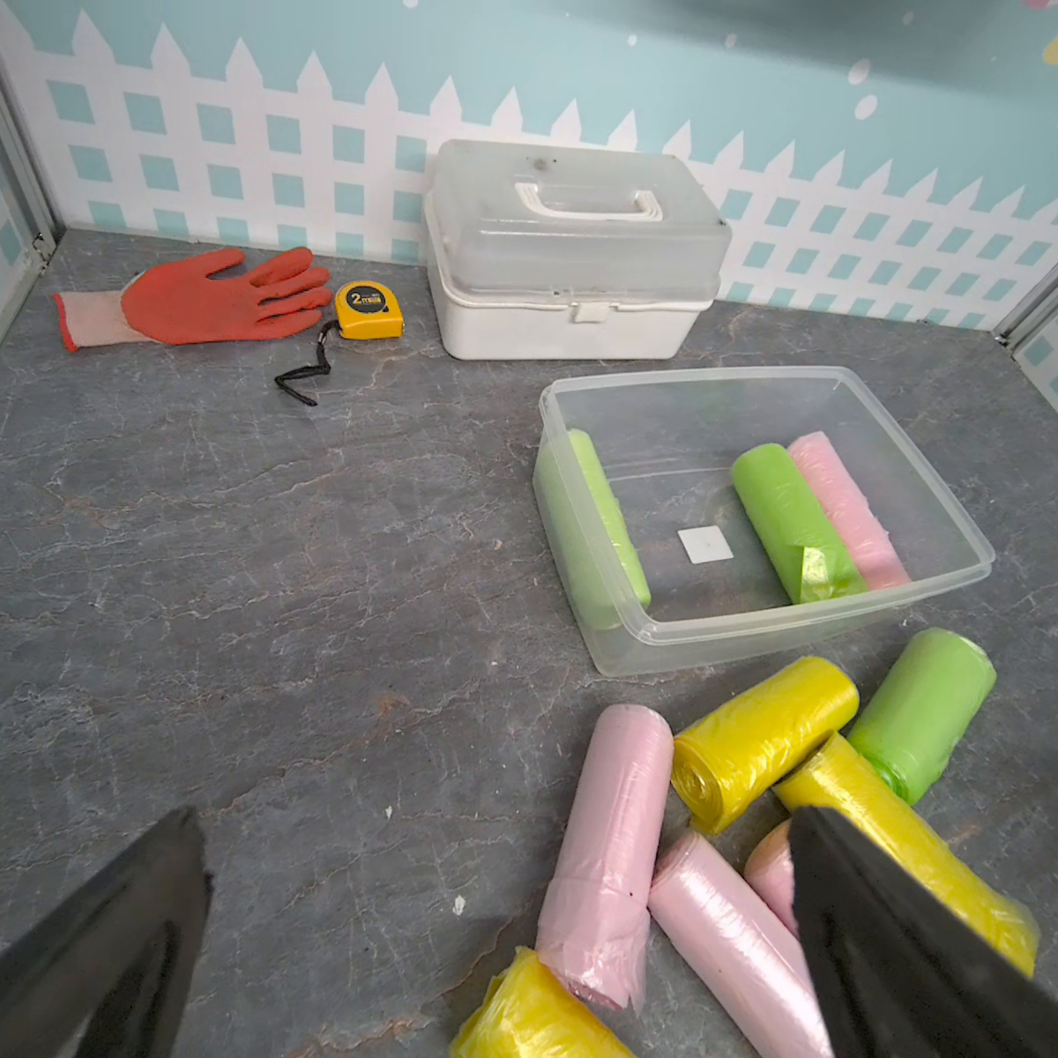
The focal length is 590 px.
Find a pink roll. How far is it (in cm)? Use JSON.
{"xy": [591, 935], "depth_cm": 28.0}
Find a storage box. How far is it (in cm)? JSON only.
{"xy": [673, 424], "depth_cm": 49.8}
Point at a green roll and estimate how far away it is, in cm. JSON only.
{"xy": [914, 721], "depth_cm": 38.6}
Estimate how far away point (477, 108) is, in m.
0.57
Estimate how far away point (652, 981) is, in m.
0.32
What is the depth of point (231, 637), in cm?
37.8
